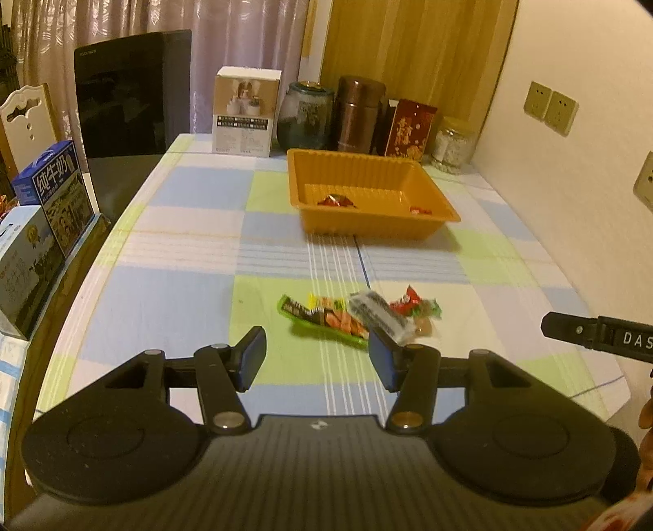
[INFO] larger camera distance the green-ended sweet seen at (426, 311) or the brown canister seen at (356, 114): brown canister
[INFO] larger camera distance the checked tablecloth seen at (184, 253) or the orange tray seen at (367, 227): orange tray
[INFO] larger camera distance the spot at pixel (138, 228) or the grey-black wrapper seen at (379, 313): spot at pixel (138, 228)
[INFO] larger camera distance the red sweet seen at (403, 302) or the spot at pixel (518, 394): red sweet seen at (403, 302)
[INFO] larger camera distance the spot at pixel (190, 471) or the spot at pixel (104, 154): spot at pixel (104, 154)
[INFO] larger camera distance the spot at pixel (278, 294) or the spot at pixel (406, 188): spot at pixel (406, 188)
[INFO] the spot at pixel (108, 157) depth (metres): 0.759
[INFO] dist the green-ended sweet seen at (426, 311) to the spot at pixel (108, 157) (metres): 0.970
